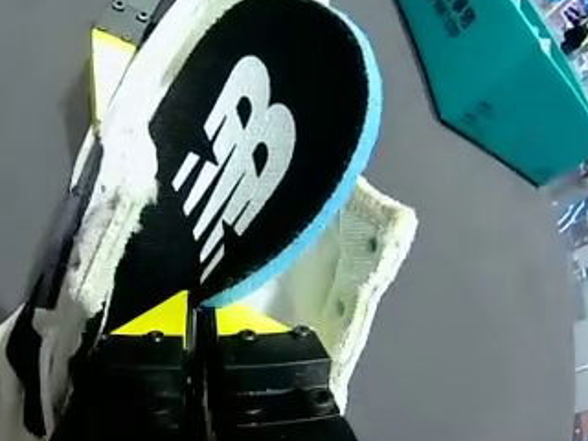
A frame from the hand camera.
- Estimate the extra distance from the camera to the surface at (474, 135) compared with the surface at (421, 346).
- 0.15 meters
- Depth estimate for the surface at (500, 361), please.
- 0.32 meters
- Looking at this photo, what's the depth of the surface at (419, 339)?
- 0.26 meters
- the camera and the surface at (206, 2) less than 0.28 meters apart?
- Yes
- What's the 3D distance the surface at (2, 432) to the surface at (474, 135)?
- 0.47 meters
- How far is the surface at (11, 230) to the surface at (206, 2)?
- 0.13 meters
